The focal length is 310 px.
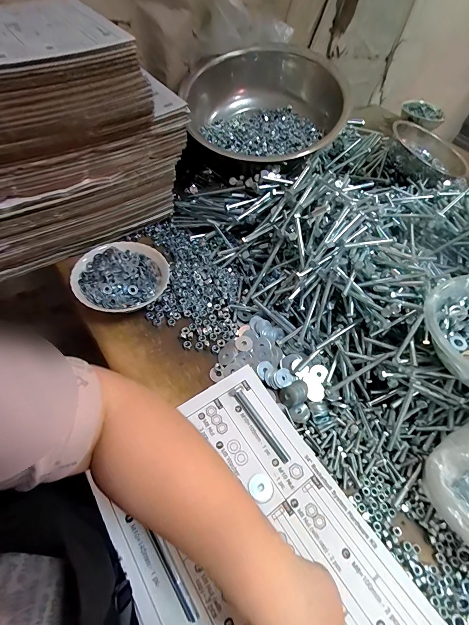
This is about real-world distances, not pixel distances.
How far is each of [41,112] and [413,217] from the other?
2.020ft

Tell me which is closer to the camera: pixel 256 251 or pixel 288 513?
pixel 288 513

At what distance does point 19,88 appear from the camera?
1.194 ft

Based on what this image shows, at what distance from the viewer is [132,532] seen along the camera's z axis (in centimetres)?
33.4

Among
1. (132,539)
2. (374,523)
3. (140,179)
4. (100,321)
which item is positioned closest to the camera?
(132,539)

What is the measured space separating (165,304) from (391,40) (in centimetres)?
122.0

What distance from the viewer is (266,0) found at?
0.723m

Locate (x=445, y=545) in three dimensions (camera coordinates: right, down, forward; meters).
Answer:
(0.242, 0.267, 0.358)

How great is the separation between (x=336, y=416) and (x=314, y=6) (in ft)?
3.321

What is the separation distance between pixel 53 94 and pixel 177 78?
41.3 cm

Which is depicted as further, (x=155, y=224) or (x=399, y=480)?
(x=155, y=224)

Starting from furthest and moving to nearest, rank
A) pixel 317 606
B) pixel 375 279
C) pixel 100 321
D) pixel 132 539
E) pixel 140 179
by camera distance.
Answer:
pixel 140 179
pixel 100 321
pixel 375 279
pixel 132 539
pixel 317 606

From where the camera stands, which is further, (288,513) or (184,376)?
(184,376)

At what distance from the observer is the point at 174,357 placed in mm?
476

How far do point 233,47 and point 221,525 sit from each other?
2.936 feet

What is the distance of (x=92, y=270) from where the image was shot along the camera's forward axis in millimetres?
498

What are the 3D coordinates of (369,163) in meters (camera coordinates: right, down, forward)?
(0.360, -0.397, 0.833)

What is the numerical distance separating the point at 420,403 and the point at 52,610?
0.424m

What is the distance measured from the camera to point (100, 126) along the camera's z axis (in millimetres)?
446

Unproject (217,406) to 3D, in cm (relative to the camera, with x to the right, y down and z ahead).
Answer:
(-2.2, 12.6, 41.8)

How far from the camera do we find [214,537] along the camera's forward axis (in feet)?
0.760

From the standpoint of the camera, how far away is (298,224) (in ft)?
1.644

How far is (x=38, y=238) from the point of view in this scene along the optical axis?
50.9 centimetres
